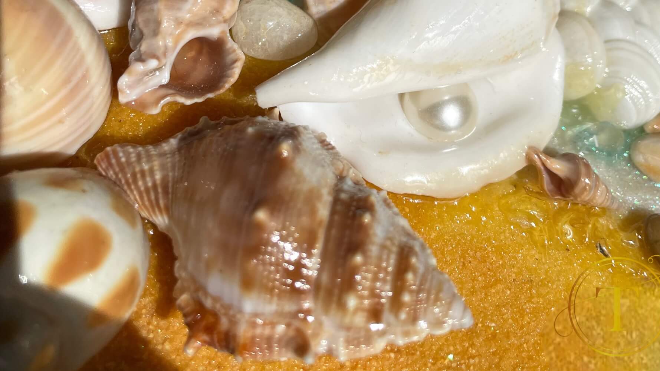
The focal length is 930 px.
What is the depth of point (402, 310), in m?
0.14
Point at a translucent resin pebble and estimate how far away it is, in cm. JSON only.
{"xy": [273, 28], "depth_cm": 16.8}
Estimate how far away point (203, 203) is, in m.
0.14
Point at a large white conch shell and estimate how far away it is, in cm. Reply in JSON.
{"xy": [438, 72], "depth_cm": 16.2}
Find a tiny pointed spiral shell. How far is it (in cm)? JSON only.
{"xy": [570, 179], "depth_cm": 16.8}
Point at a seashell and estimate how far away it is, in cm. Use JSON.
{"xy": [283, 245], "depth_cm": 14.0}
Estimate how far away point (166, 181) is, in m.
0.15
